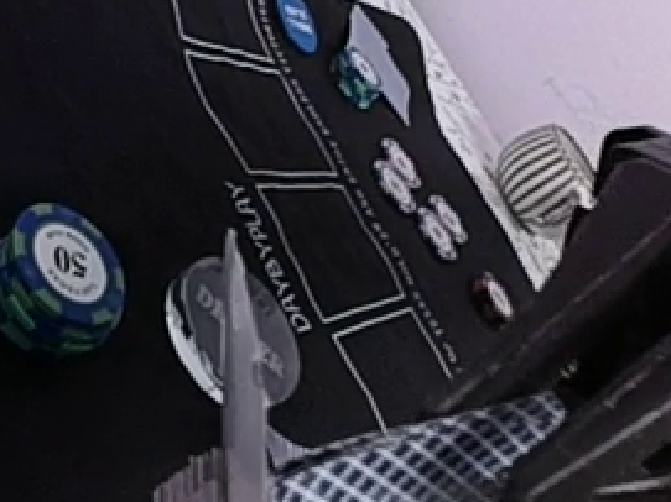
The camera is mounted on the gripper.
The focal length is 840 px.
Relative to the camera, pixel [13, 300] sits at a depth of 21.5cm.
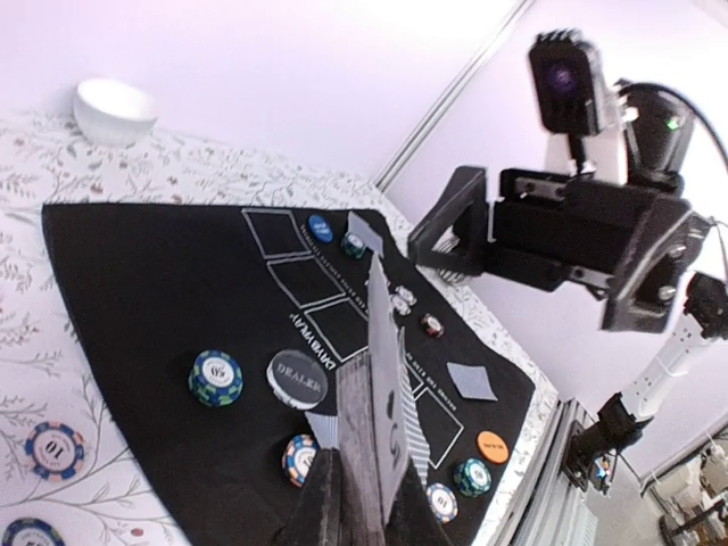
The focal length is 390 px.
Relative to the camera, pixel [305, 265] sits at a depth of 50.3cm.
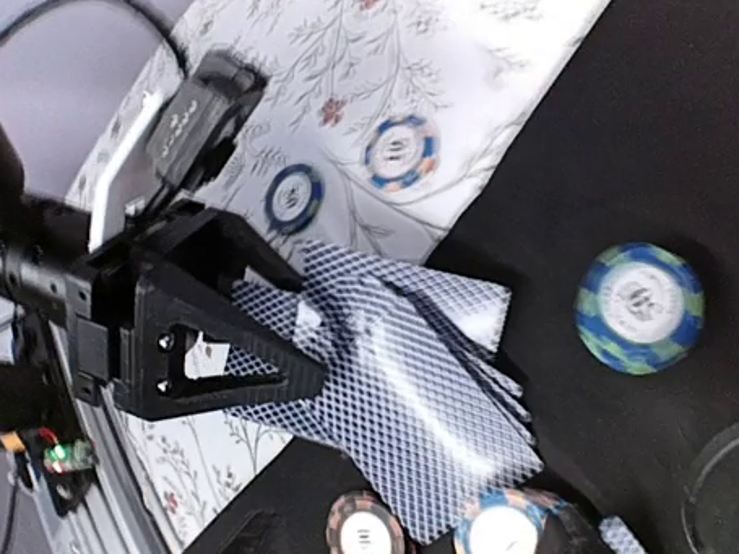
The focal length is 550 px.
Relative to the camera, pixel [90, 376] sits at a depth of 19.9cm.
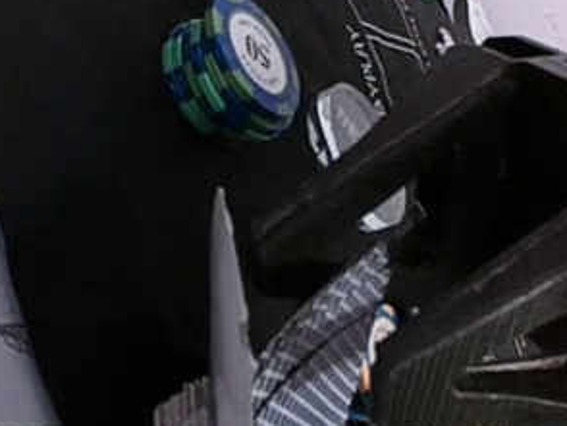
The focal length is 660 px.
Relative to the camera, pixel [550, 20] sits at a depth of 81.8cm.
